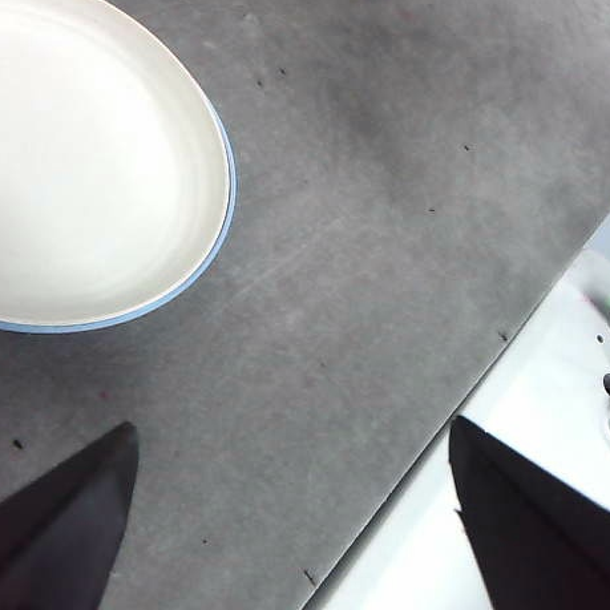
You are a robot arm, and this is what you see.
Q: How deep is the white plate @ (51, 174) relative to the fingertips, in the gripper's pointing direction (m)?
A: Projected onto the approach axis, the distance from the fingertips to the white plate comes to 0.21 metres.
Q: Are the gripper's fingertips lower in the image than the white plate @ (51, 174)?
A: Yes.
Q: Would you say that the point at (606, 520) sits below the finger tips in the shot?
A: Yes.
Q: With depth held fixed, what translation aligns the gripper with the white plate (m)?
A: The in-plane displacement between the gripper axis and the white plate amounts to 0.13 metres to the left and 0.02 metres up.
